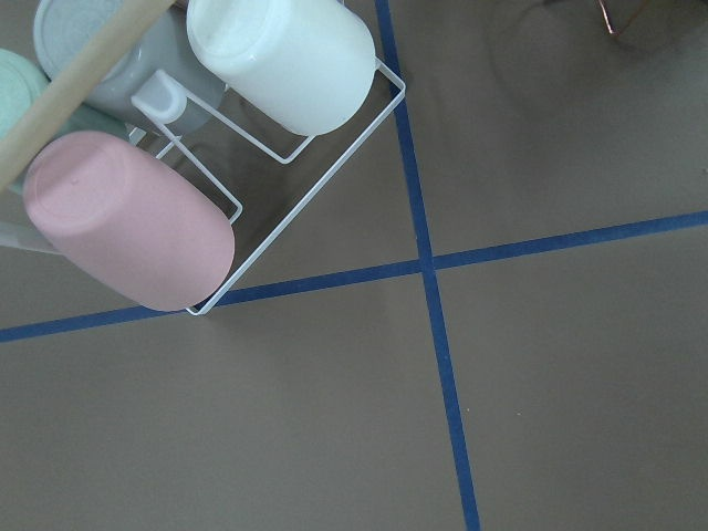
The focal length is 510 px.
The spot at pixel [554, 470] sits 36 centimetres from the camera.
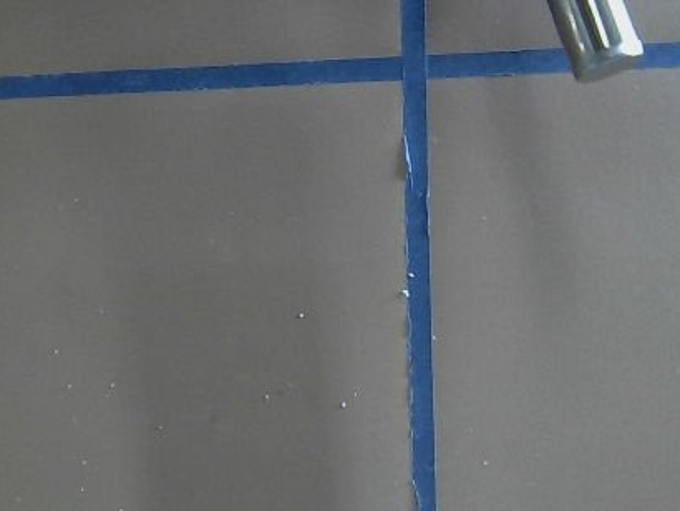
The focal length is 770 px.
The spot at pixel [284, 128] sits 33 centimetres from the camera.
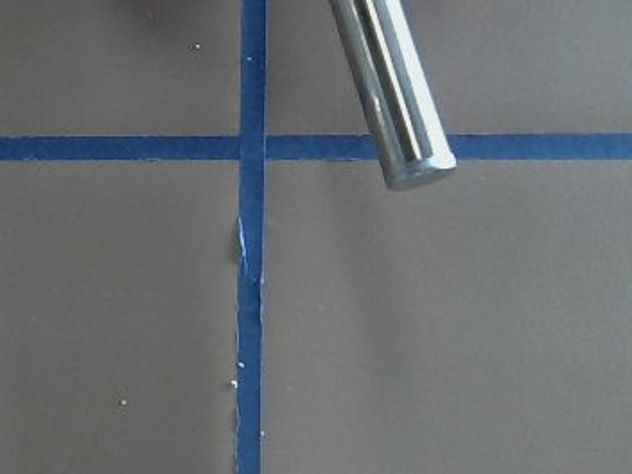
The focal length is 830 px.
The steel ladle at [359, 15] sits 23 centimetres from the camera.
